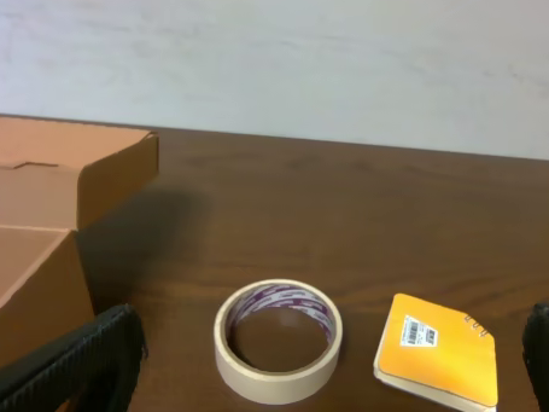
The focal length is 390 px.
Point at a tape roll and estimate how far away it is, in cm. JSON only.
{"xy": [279, 337], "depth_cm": 29.5}
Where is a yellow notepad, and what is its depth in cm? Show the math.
Location: (438, 352)
Edge pixels: (381, 336), (496, 372)
Size in the image = √((496 − 381)² + (372 − 336)²) = 121 px
Real size ≈ 8.2 cm
Depth = focal length × real size ÷ size in the image = 390 × 8.2 ÷ 121 = 26.4 cm
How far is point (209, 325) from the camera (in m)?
0.298
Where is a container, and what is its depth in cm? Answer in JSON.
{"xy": [15, 261], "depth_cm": 23.1}
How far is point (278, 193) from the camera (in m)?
0.472
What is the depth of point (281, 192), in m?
0.476
